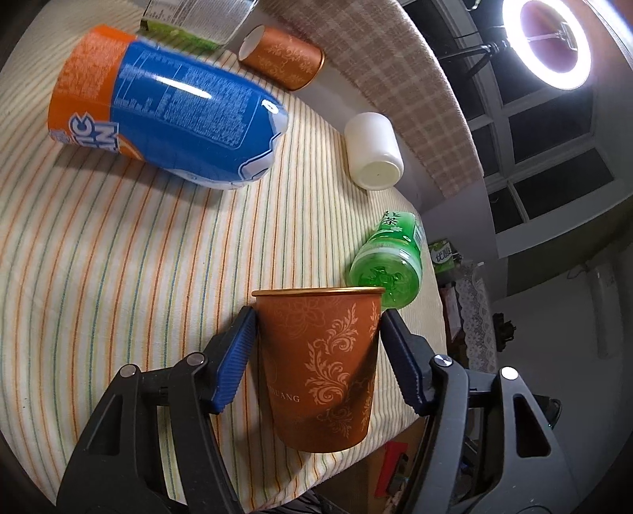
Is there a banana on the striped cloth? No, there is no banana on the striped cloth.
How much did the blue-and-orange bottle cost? Can't tell from the photo.
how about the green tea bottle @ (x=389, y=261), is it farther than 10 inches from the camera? no
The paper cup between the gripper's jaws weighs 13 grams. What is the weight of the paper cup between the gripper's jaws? The paper cup weighs 13 grams.
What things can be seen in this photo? There are two brown-orange paper cups, a blue-and-orange bottle, a green bottle, a white container, striped and checked cloths, a ring light and a black gripper.
